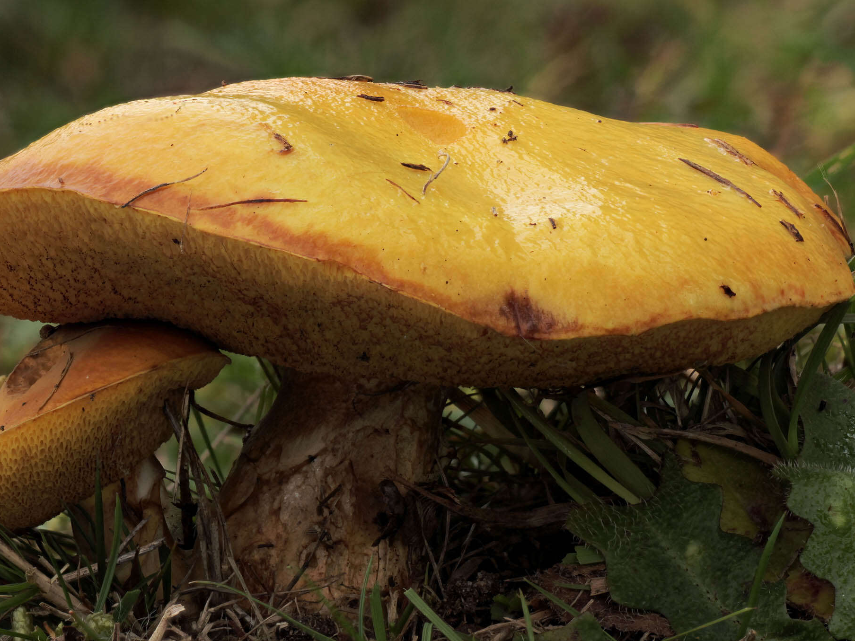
The mushroom stem at pixel (332, 488) is roughly 24 mm across.
The segment joining the hairy green leaf at pixel (698, 575) and the twig at pixel (28, 569) has a length of 75 mm.
